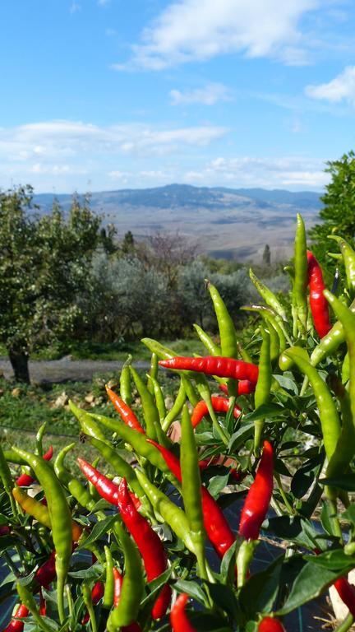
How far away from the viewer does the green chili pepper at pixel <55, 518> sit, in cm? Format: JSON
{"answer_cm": 38.6}
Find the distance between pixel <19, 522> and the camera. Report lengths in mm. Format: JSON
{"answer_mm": 432}
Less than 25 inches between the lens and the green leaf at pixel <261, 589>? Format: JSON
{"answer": true}
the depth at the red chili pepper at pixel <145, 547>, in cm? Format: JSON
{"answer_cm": 38.1}
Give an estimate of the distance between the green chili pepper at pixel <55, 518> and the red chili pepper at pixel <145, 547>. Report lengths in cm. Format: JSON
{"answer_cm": 4.7}
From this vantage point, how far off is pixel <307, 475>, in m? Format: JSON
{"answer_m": 0.414}
